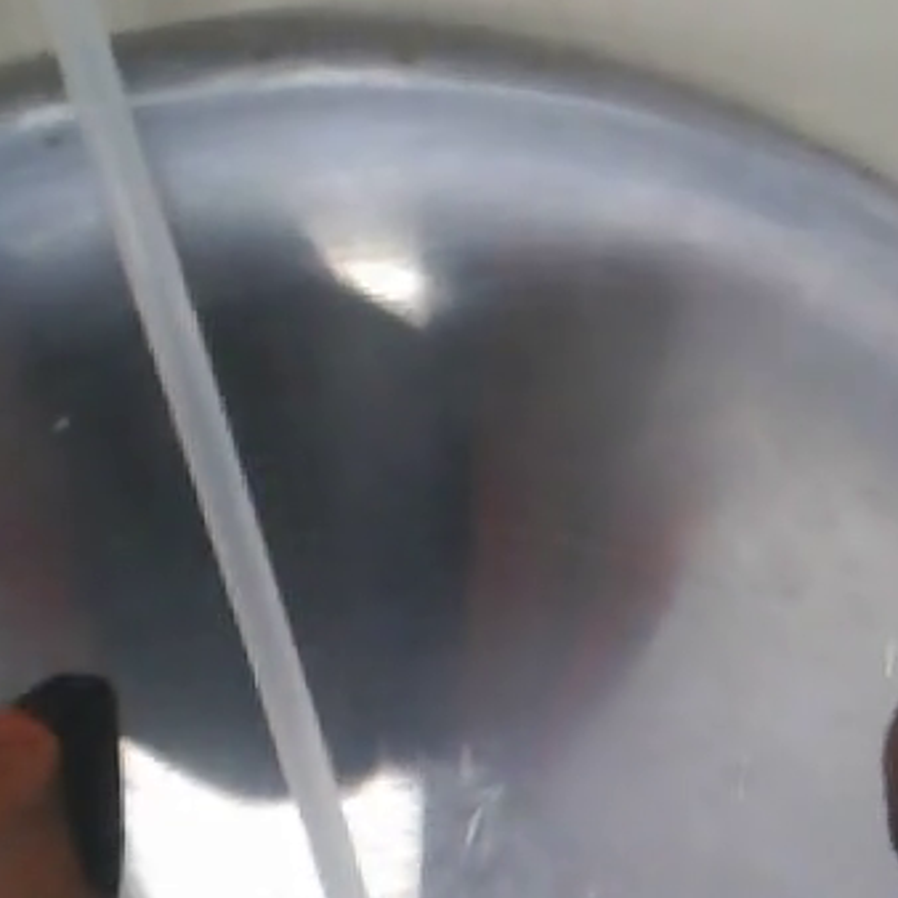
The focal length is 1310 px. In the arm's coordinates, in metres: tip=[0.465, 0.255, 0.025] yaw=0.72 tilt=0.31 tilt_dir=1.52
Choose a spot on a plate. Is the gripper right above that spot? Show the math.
Plate: pixel (883, 375)
Going straight down, the gripper lands at: (462, 659)
Error right in the picture: about 0.050 m
Error up in the picture: about 0.033 m
Picture right, in the arm's axes = (cos(yaw), sin(yaw)) = (cos(0.72), sin(0.72)) = (0.752, 0.659)
Picture up, in the arm's axes = (-sin(yaw), cos(yaw)) = (-0.659, 0.752)
Move = error right * picture right + error up * picture up = 0.050 * (0.752, 0.659) + 0.033 * (-0.659, 0.752) = (0.016, 0.058) m
Goal = tip + move = (0.465, 0.255) + (0.016, 0.058) = (0.481, 0.313) m
Length of the move = sqrt(0.016^2 + 0.058^2) = 0.060 m
Lined up (within 0.02 m)? 0.060 >= 0.02, so no
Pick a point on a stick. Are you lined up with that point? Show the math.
Stick: pixel (205, 484)
Going straight down, the gripper lands at: (462, 659)
Error right in the picture: about -0.028 m
Error up in the picture: about 0.021 m
Picture right, in the arm's axes = (cos(yaw), sin(yaw)) = (cos(0.72), sin(0.72)) = (0.752, 0.659)
Picture up, in the arm's axes = (-sin(yaw), cos(yaw)) = (-0.659, 0.752)
Move = error right * picture right + error up * picture up = -0.028 * (0.752, 0.659) + 0.021 * (-0.659, 0.752) = (-0.035, -0.003) m
Goal = tip + move = (0.465, 0.255) + (-0.035, -0.003) = (0.430, 0.252) m
Length of the move = sqrt((-0.035)^2 + (-0.003)^2) = 0.035 m
Lined up (within 0.02 m)? 0.035 >= 0.02, so no
